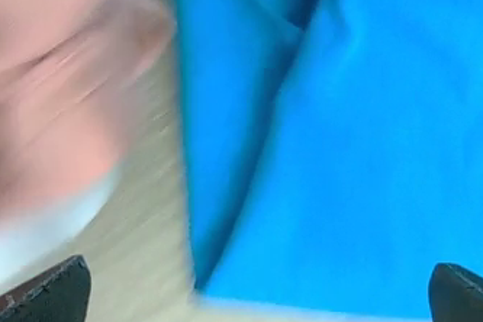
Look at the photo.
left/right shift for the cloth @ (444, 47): 74 millimeters right.
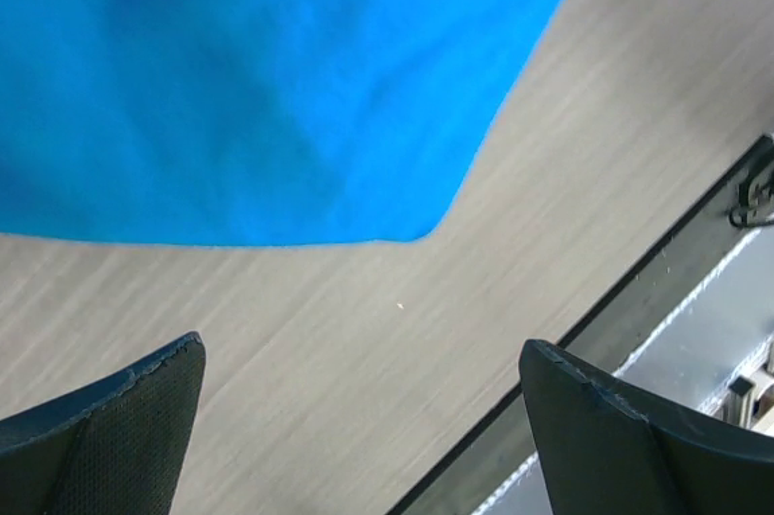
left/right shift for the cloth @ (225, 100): 49 millimeters left.
